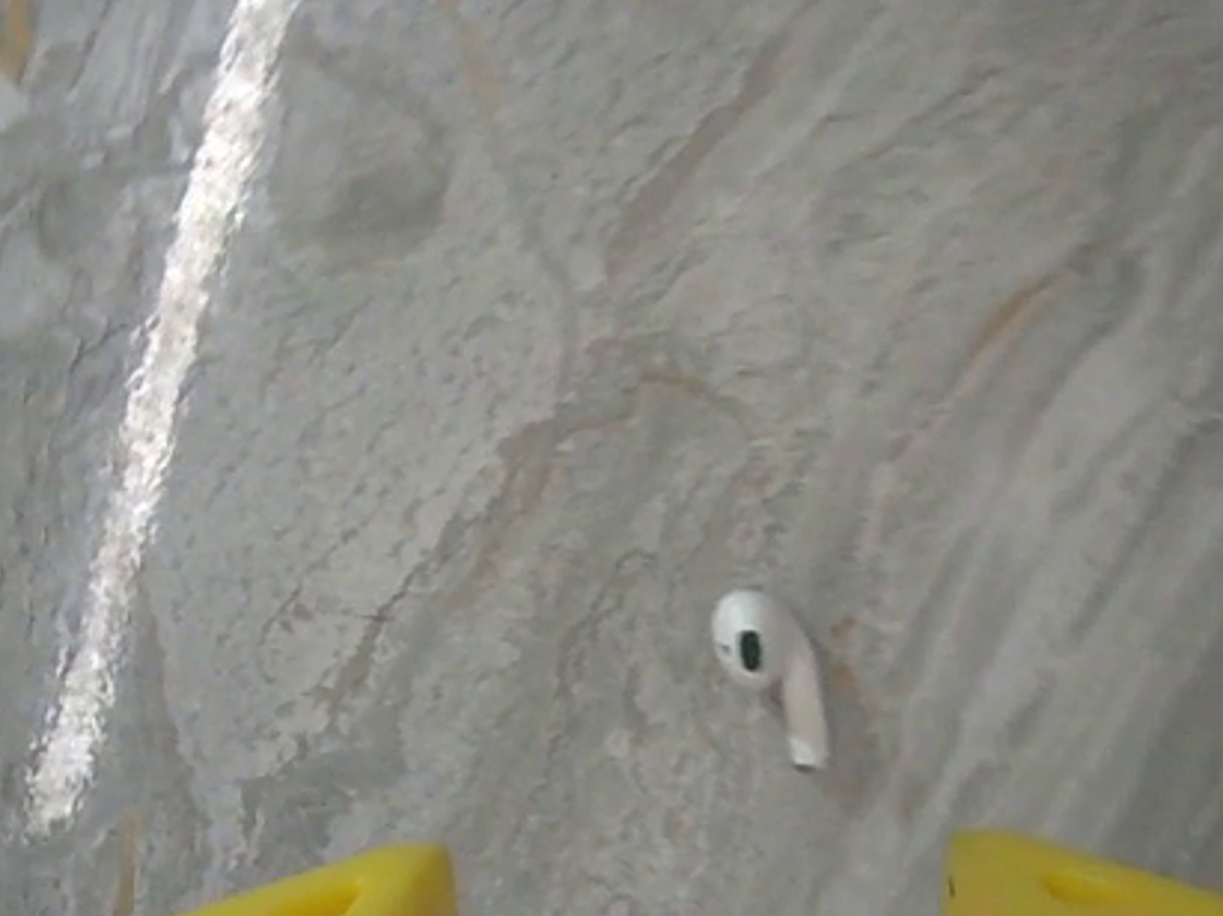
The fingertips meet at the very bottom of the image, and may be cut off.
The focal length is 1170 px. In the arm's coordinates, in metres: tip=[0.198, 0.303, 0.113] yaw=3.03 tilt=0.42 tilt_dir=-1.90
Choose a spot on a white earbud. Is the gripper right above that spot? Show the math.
White earbud: pixel (760, 643)
Spot straight below the gripper: (637, 634)
Gap right in the image: about 0.018 m
Gap up in the image: about 0.001 m
Image right, in the arm's axes = (cos(yaw), sin(yaw)) = (cos(3.03), sin(3.03)) = (-0.994, 0.111)
Image up, in the arm's axes = (-sin(yaw), cos(yaw)) = (-0.111, -0.994)
Move = gap right * image right + gap up * image up = 0.018 * (-0.994, 0.111) + 0.001 * (-0.111, -0.994) = (-0.018, 0.001) m
Target = tip + move = (0.198, 0.303) + (-0.018, 0.001) = (0.180, 0.304) m
Distance to move = sqrt((-0.018)^2 + 0.001^2) = 0.018 m
Lined up (within 0.02 m)? 0.018 < 0.02, so yes
